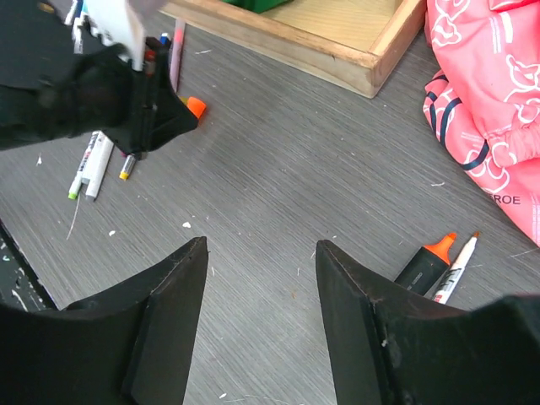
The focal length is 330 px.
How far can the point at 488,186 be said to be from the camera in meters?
0.28

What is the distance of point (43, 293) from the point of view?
0.43 meters

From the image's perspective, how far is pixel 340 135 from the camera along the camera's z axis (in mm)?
363

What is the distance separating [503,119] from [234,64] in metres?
0.31

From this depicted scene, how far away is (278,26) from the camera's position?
35.8 centimetres

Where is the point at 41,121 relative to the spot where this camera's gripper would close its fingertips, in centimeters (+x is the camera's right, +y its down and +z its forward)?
(-13.9, -7.1, 5.7)

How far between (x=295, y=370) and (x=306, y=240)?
12.7 centimetres

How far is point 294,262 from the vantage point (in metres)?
0.34

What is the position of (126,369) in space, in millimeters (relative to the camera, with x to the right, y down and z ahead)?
(-28, 33, 65)

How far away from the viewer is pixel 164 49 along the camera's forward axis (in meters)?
0.25

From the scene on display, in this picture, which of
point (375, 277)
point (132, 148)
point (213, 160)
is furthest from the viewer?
point (213, 160)

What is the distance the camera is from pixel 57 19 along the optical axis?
0.16 metres

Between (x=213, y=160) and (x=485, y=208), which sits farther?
(x=213, y=160)

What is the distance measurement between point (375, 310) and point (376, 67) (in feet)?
1.00

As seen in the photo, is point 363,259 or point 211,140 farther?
point 211,140

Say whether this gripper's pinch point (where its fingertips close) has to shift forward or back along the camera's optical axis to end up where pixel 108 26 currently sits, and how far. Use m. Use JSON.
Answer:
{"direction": "forward", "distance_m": 0.074}

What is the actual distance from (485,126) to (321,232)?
0.565 ft

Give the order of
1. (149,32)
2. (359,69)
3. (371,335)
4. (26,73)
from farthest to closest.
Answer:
(149,32)
(359,69)
(26,73)
(371,335)

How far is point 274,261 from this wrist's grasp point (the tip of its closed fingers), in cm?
20.3

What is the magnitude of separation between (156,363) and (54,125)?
0.662 ft

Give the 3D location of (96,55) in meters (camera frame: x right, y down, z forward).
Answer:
(-0.117, -0.105, 0.228)

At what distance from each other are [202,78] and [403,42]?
0.25 meters

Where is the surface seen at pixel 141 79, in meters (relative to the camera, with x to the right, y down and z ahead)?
(-0.092, -0.093, 0.243)

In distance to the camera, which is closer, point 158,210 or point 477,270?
point 477,270

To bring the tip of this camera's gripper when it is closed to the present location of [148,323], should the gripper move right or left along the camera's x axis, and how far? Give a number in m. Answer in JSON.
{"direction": "left", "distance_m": 0.025}

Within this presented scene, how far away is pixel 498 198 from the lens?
0.27 meters

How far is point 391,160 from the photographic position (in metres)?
0.34
